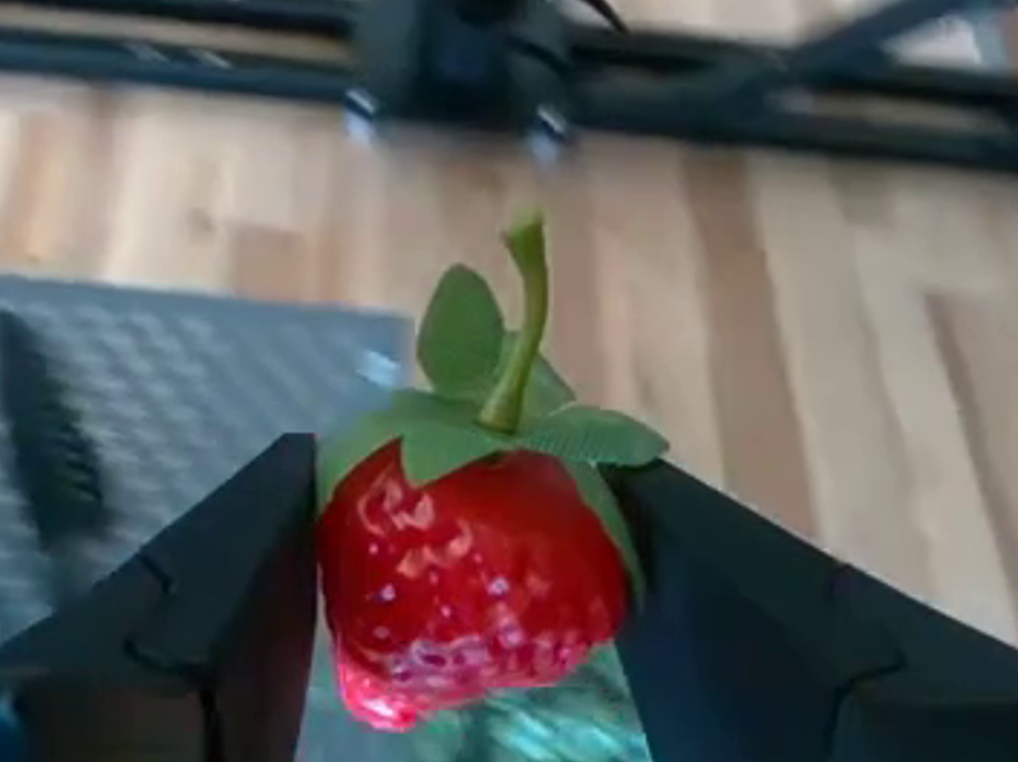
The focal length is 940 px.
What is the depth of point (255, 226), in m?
0.493
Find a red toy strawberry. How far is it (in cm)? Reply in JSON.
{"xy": [474, 546], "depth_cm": 8.4}
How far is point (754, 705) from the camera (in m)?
0.070
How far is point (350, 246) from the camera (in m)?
0.494
